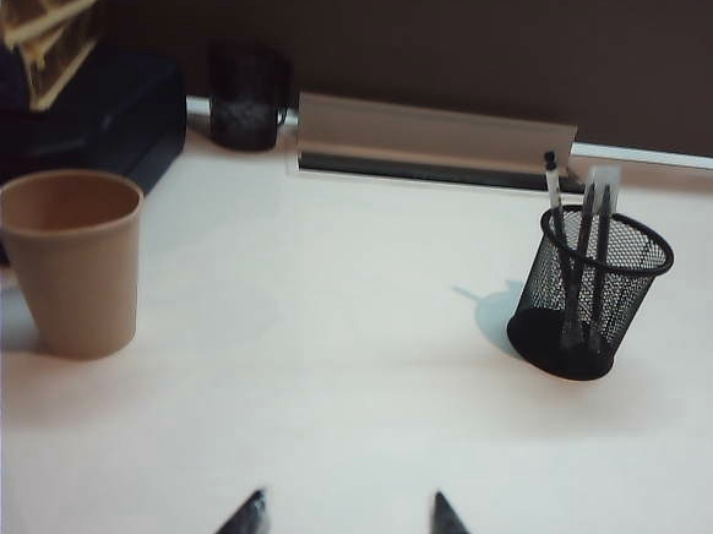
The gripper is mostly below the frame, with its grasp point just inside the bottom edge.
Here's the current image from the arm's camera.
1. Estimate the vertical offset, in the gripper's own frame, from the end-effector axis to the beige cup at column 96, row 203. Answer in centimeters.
3.9 cm down.
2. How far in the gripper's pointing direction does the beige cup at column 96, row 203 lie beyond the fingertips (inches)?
10.2 in.
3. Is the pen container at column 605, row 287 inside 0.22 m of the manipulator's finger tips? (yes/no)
No.
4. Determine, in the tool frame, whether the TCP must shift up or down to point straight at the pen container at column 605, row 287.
Down.
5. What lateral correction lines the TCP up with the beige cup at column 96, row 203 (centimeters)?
18.0 cm left.
